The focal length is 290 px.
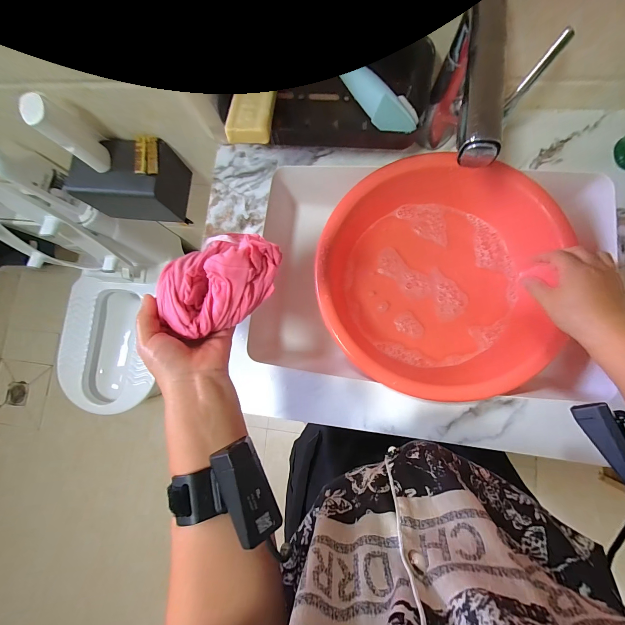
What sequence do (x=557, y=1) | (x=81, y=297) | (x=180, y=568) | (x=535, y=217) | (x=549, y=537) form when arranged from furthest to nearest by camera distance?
(x=81, y=297) → (x=535, y=217) → (x=557, y=1) → (x=549, y=537) → (x=180, y=568)

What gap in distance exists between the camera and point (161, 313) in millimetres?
292

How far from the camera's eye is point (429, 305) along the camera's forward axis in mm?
500

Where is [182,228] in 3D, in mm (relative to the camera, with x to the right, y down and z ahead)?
(-505, -324, 1133)

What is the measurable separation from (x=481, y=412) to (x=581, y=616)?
9.06 inches

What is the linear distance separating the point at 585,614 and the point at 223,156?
62.5cm

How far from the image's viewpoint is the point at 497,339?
18.41 inches

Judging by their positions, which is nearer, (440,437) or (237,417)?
(237,417)

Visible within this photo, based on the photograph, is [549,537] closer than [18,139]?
Yes

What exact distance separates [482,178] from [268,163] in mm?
334

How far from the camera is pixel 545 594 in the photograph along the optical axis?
0.199 m

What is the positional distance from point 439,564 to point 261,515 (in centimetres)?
12.4

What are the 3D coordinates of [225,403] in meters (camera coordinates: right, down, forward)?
(-0.079, 0.082, 0.265)

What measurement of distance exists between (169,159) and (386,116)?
0.462 metres

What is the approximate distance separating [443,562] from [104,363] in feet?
4.468

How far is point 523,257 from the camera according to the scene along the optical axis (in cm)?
47.6

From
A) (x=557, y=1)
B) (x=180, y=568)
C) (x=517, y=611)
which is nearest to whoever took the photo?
(x=517, y=611)

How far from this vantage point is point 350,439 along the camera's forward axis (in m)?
0.475

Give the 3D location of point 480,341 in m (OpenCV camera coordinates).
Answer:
(0.275, 0.048, 0.478)

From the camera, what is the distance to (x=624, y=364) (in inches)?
10.82

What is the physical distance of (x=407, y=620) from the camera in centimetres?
16.8

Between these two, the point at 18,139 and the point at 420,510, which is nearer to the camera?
the point at 420,510

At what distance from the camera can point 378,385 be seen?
0.420 meters
